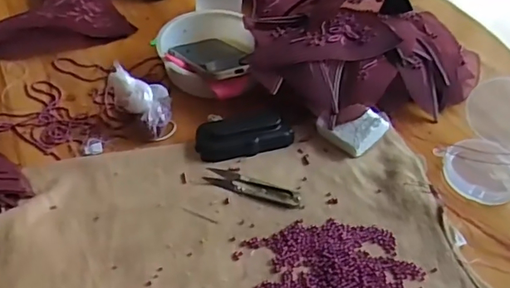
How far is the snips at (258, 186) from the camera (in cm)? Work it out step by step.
Edges: (206, 168), (300, 200)
Physical span ≈ 10.4 cm
Span in pixels = sqrt((300 - 206)^2 + (200 - 168)^2) = 99 px
Focal length ≈ 530 px
Distance from the camera = focal length * physical span / span in pixels = 530 * 10.4 / 99 = 55.7 cm
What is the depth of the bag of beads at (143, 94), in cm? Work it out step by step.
Edges: (110, 72), (170, 121)
Physical span ≈ 8.8 cm
Span in pixels = sqrt((170 - 110)^2 + (121 - 72)^2) = 77 px
Distance from the camera = focal length * physical span / span in pixels = 530 * 8.8 / 77 = 60.6 cm
